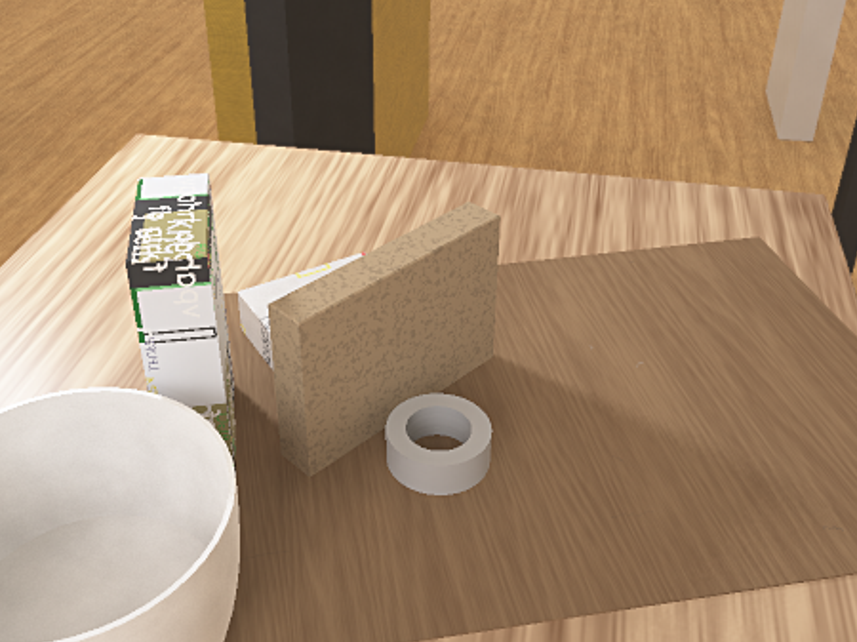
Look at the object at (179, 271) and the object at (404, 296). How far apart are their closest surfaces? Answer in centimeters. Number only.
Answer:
2.3
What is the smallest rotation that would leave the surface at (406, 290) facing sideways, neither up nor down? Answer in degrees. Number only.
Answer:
0
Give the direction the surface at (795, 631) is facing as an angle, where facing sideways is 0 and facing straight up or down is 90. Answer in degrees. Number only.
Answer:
90
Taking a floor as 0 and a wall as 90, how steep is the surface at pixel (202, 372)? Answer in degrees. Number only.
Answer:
90
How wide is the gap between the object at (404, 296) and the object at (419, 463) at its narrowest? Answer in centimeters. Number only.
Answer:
0.7
